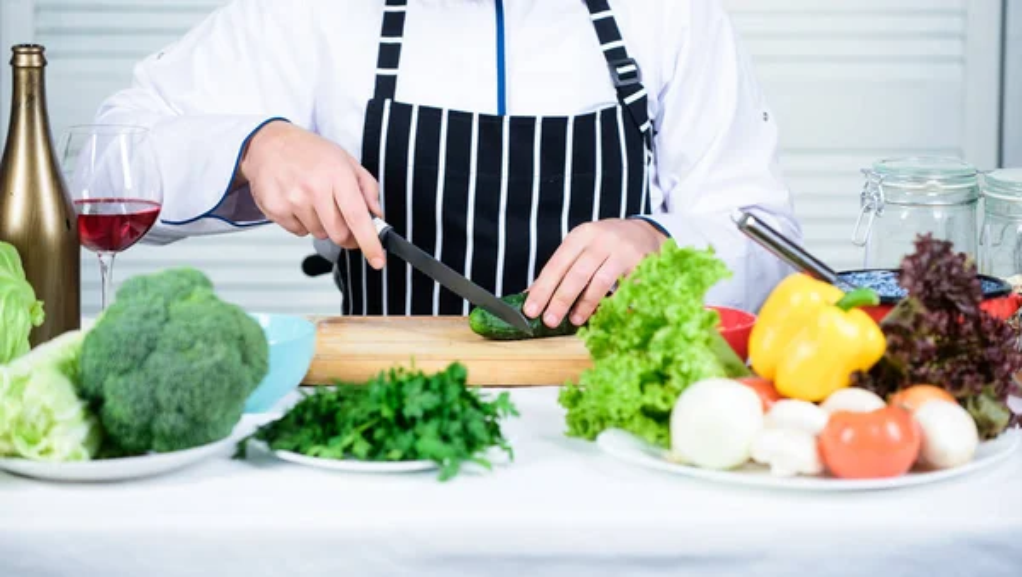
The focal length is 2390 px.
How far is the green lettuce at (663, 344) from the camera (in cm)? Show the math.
Edge pixels: (568, 434), (731, 273)
Physical size ≈ 16.9 cm
Size in the image = √((731 − 568)² + (434 − 273)²) = 229 px
Depth = focal length × physical size ÷ size in the image = 2390 × 16.9 ÷ 229 = 176.4 cm
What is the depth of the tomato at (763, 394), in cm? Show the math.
Edge pixels: (740, 378), (767, 410)
Physical size ≈ 3.2 cm
Size in the image = √((767 − 740)² + (410 − 378)²) = 42 px
Depth = focal length × physical size ÷ size in the image = 2390 × 3.2 ÷ 42 = 182.1 cm
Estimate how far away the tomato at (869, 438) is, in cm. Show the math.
Edge pixels: (817, 441), (921, 441)
Physical size ≈ 7.3 cm
Size in the image = 921 − 817 = 104 px
Depth = focal length × physical size ÷ size in the image = 2390 × 7.3 ÷ 104 = 167.8 cm
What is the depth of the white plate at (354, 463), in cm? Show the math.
Edge pixels: (271, 454), (437, 467)
Physical size ≈ 11.9 cm
Size in the image = √((437 − 271)² + (467 − 454)²) = 167 px
Depth = focal length × physical size ÷ size in the image = 2390 × 11.9 ÷ 167 = 170.3 cm
